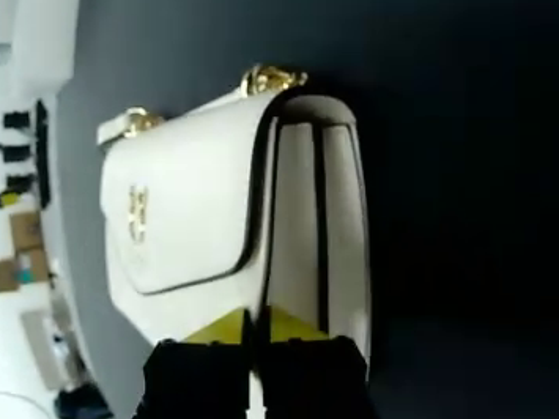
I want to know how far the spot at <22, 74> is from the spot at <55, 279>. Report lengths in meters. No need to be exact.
2.55 meters

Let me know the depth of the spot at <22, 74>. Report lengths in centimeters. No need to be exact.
49 centimeters

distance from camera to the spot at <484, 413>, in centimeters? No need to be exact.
10 centimeters

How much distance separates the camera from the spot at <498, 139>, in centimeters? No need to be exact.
10 centimeters

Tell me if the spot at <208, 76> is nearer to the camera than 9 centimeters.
no

